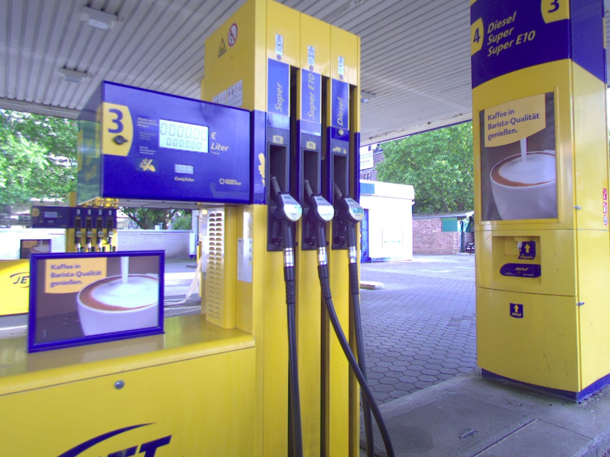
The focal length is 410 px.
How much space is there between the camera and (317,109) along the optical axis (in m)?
1.64

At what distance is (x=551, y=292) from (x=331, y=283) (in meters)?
5.94

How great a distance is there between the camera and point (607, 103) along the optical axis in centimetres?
368

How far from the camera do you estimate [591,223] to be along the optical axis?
10.7 feet

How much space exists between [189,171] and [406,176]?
37.1 m

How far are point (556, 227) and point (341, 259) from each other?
25.5ft

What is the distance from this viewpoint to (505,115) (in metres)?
3.45

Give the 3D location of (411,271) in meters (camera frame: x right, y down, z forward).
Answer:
(4.54, 1.78, 17.29)

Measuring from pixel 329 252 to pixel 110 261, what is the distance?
4992 mm

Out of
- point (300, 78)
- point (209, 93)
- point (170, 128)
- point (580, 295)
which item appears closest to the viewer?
point (170, 128)

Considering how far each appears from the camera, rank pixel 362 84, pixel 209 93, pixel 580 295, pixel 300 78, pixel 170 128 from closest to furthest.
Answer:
1. pixel 170 128
2. pixel 209 93
3. pixel 300 78
4. pixel 362 84
5. pixel 580 295

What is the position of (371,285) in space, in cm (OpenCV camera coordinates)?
(182, 148, 1115)

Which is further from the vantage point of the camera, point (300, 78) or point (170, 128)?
point (300, 78)

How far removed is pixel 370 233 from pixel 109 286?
1704cm

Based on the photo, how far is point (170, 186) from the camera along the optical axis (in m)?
1.24

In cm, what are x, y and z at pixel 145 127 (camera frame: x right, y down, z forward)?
(-53, -33, 142)

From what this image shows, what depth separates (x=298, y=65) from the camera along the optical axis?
148cm

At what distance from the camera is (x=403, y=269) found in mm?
18624

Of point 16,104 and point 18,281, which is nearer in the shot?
point 18,281

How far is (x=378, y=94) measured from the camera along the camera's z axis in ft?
5.84

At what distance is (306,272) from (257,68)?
924 cm

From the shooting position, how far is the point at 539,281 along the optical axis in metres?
14.0

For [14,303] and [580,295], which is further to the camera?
[580,295]
